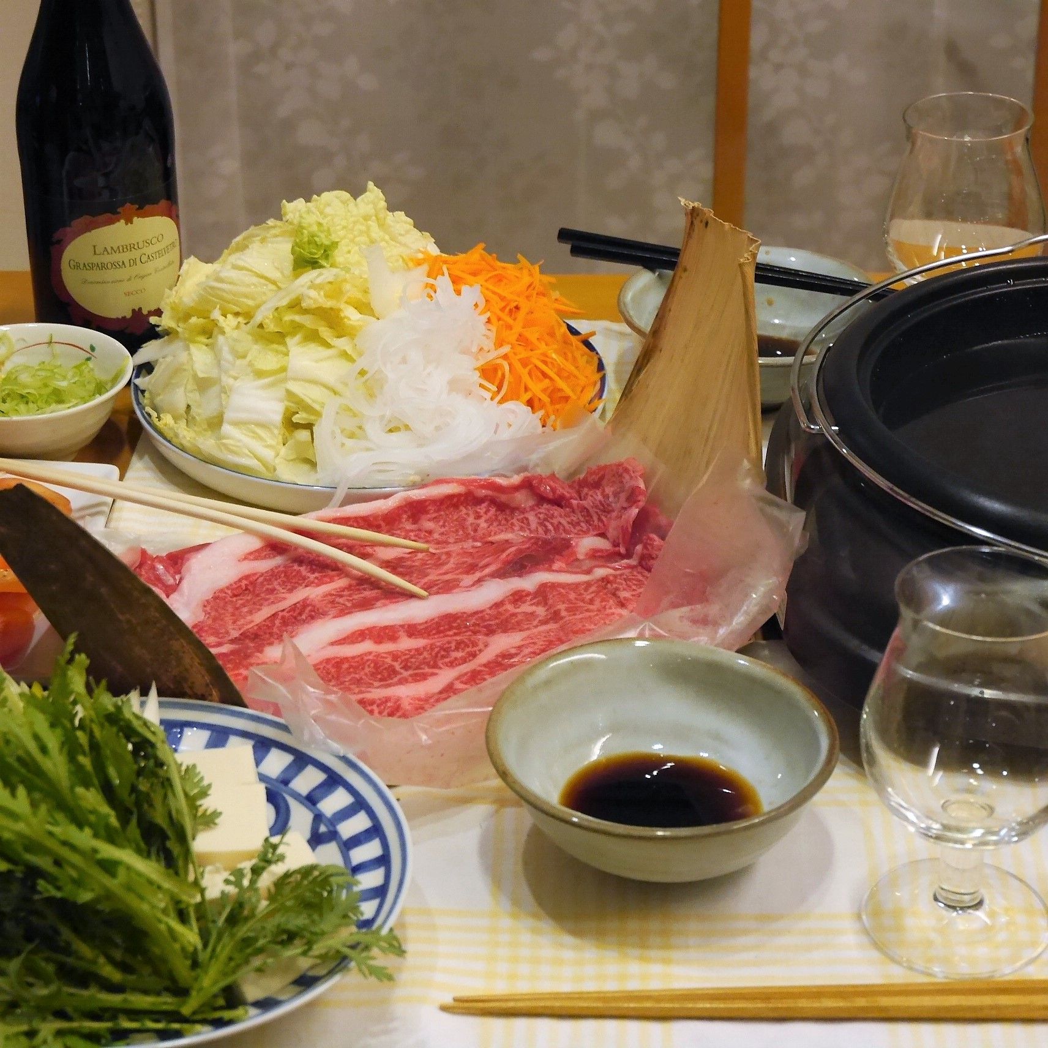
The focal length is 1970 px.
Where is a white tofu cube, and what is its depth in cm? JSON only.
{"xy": [287, 862], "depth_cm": 72.4}
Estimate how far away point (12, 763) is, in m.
0.688
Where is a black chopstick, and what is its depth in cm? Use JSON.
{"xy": [673, 254], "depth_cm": 106.7}
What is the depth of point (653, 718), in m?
0.815
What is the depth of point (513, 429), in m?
1.025
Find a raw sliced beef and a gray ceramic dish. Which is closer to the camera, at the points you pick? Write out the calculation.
Raw sliced beef: pixel (469, 578), depth ≈ 91.8 cm
Gray ceramic dish: pixel (769, 308), depth ≈ 116.9 cm
Depths: 91.8 < 116.9
Answer: raw sliced beef
